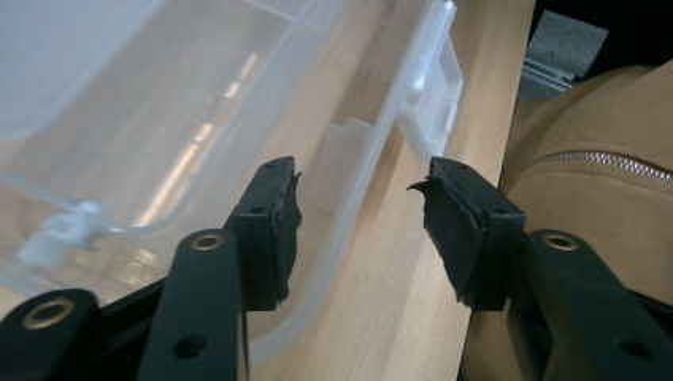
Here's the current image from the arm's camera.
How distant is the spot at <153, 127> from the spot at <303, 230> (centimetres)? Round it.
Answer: roughly 13 cm
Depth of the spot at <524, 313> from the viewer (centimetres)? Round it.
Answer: That's 7 cm.
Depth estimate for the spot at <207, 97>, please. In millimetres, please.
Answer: Depth: 248 mm.
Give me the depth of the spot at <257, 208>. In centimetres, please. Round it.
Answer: Approximately 8 cm.
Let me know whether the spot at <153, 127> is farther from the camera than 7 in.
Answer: yes
